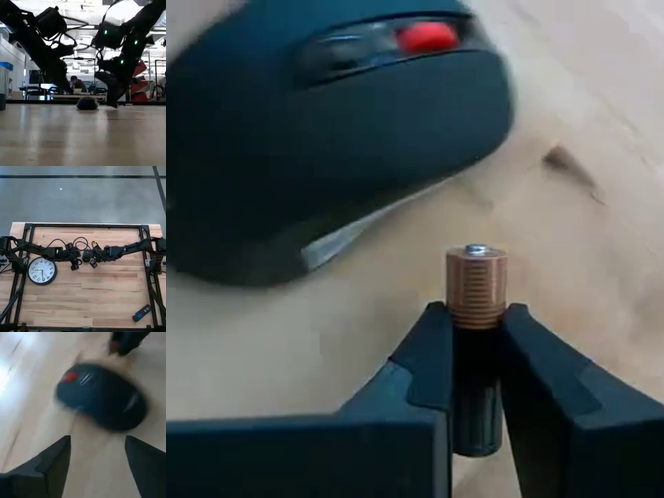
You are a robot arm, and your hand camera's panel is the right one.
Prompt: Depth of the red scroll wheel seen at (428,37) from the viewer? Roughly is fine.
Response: About 10 centimetres from the camera.

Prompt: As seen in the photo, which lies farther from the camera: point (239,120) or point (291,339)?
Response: Farther: point (291,339)

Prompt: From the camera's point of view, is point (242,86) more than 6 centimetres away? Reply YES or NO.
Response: YES

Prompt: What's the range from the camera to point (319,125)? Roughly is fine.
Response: Roughly 10 centimetres from the viewpoint.

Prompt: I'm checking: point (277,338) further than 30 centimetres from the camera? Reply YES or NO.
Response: NO

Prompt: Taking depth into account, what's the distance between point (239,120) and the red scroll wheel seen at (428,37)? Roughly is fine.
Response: Best guess: 5 centimetres.

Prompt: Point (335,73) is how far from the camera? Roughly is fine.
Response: Roughly 10 centimetres.

